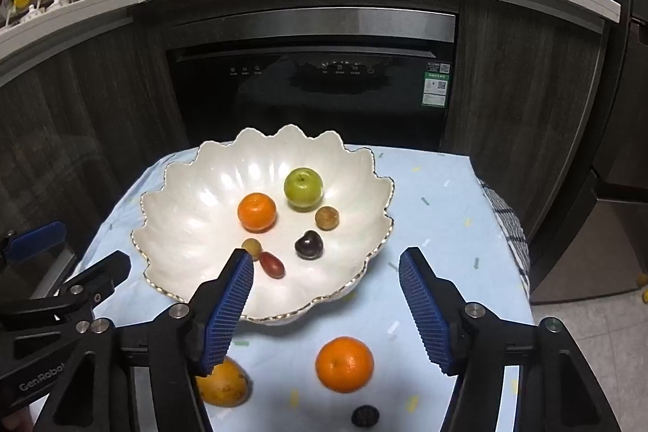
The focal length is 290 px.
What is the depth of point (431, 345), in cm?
7.8
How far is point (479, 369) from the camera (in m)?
0.052
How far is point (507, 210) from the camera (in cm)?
34.3
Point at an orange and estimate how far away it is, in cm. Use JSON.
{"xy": [343, 361], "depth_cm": 18.5}
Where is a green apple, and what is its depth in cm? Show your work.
Position in the image: (304, 189)
Edges: (303, 167), (303, 208)
Apparent size = 208 - 167 = 41 px
Actual size ≈ 4.9 cm
Distance from the camera = focal length × actual size / apparent size = 290 × 4.9 / 41 = 34.7 cm
